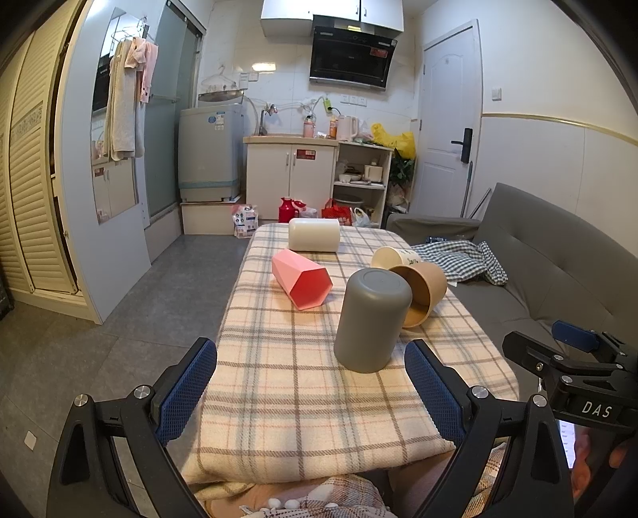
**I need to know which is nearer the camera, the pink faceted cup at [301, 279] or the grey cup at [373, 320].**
the grey cup

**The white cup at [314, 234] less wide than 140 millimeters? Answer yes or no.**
yes

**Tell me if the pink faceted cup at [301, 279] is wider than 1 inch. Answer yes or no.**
yes

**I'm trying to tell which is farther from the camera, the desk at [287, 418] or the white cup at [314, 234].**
the white cup

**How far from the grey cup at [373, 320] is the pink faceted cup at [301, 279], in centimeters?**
approx. 12.8 centimeters

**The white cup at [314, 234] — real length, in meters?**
approx. 0.104 meters

